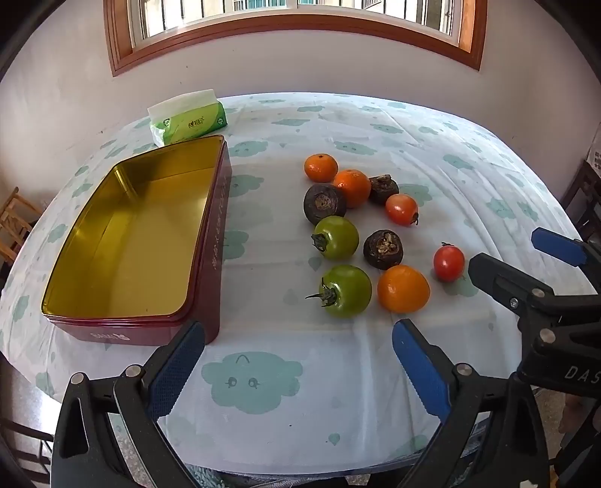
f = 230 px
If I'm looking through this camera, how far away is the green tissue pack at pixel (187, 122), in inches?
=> The green tissue pack at pixel (187, 122) sits 12.8 in from the camera.
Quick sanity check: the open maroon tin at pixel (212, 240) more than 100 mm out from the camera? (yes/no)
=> yes
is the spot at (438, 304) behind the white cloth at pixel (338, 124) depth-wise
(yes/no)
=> no
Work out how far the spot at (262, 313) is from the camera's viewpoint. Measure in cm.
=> The spot at (262, 313) lies at roughly 16.6 cm from the camera.
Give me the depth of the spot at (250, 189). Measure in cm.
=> The distance between the lens and the spot at (250, 189) is 25.5 cm.
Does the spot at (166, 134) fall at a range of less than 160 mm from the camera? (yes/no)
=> no
